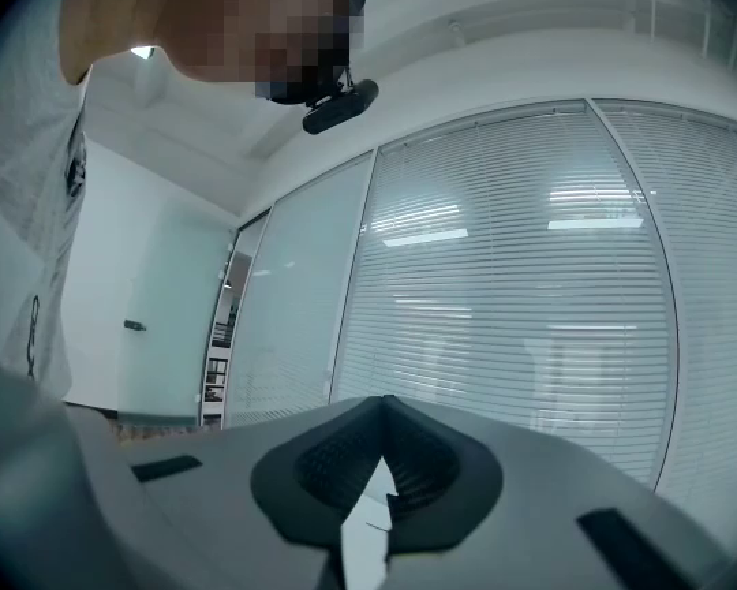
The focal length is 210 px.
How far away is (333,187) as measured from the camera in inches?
46.01

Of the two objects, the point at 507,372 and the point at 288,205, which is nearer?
the point at 507,372

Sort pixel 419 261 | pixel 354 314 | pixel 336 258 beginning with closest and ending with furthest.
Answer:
pixel 419 261 < pixel 354 314 < pixel 336 258

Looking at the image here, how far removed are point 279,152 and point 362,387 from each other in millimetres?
2720

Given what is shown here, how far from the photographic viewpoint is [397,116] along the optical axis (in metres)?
1.054

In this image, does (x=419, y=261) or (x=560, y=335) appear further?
(x=419, y=261)

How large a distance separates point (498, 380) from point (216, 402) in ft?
8.466

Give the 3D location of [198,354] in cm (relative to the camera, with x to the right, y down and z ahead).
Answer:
(-173.8, 59.9, 173.7)

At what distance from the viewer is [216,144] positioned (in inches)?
74.80

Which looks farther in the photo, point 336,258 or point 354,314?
point 336,258

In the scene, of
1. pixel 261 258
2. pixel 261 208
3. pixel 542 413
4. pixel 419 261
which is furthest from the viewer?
pixel 261 208

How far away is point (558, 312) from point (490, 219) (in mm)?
358

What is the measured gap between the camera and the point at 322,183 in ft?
4.142

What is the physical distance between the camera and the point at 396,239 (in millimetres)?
794

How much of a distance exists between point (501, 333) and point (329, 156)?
1538 millimetres

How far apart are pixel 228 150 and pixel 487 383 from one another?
3.327 m

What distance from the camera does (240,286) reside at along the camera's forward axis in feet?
6.763

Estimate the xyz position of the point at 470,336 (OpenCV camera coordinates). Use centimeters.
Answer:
(28.8, 11.9, 54.1)

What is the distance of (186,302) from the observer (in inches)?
66.57

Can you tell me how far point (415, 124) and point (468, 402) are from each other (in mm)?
1321

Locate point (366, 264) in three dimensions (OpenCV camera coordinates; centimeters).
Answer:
(-0.9, -12.7, 84.5)

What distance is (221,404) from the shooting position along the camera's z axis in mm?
1839

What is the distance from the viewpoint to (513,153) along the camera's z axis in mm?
594
